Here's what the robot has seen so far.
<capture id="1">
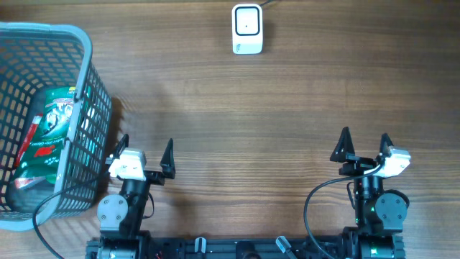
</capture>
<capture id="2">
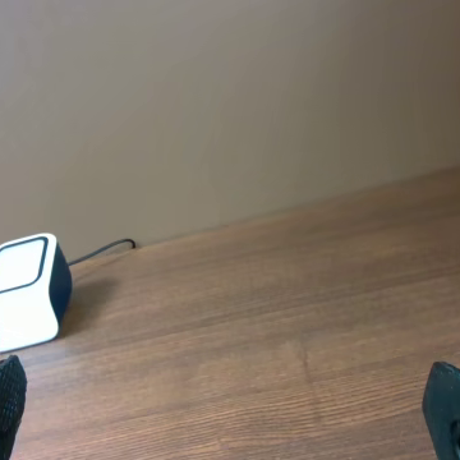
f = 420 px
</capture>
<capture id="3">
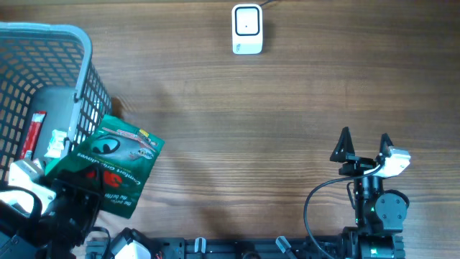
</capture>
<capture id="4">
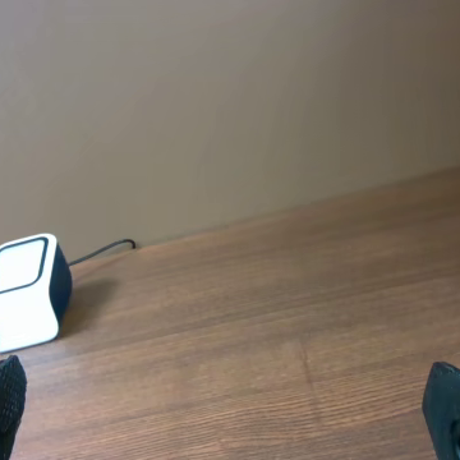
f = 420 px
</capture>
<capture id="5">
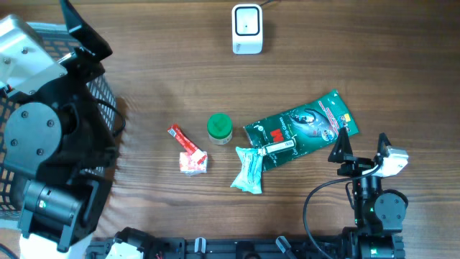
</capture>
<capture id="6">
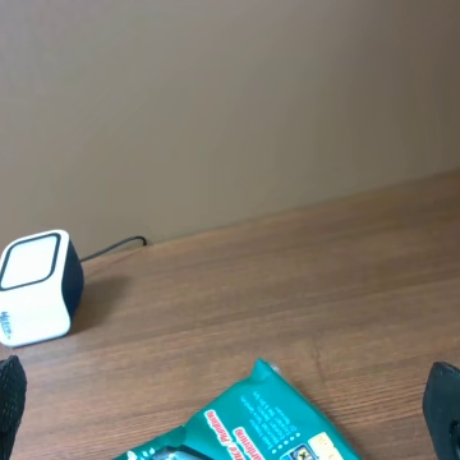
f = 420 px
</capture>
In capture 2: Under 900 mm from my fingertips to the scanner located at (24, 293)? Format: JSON {"answer": true}
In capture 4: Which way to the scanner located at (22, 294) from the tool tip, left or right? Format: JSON {"answer": "left"}
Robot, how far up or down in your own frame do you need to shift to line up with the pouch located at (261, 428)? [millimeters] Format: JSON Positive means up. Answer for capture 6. {"up_mm": -156}
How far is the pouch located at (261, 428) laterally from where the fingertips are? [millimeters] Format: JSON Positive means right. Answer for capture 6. {"right_mm": 23}
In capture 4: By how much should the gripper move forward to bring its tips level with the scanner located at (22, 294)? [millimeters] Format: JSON {"answer_mm": 308}
